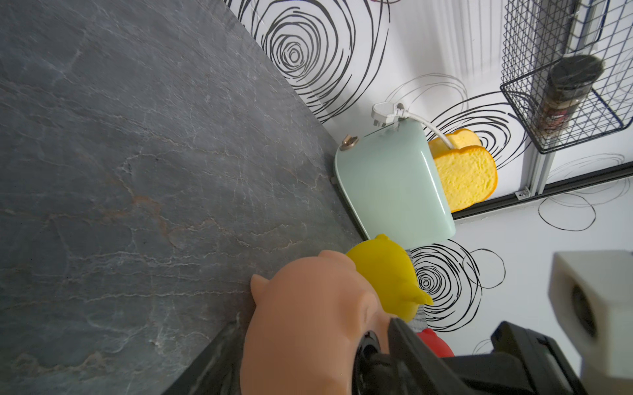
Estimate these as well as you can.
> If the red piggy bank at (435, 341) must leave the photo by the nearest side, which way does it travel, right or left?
right
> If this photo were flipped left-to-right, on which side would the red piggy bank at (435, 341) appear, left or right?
left
